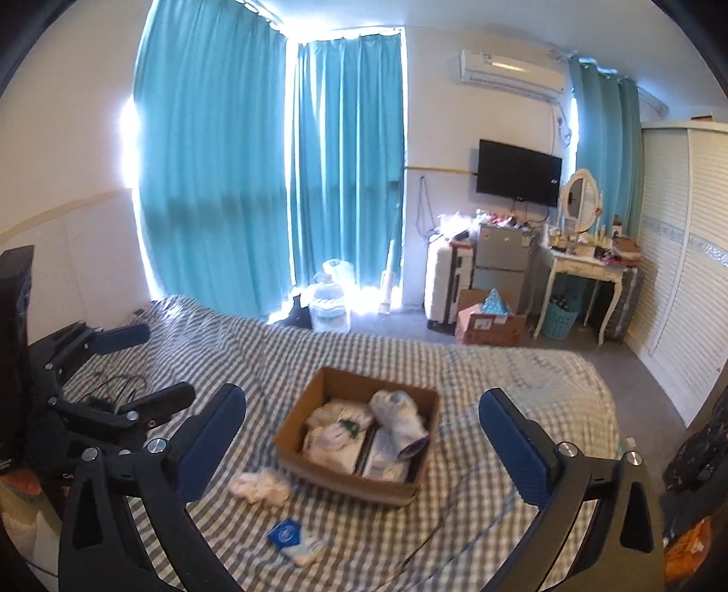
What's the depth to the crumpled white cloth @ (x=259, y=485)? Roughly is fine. 36 cm
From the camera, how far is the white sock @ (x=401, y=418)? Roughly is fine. 41 cm
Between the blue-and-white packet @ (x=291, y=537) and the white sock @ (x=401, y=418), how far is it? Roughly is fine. 25 cm
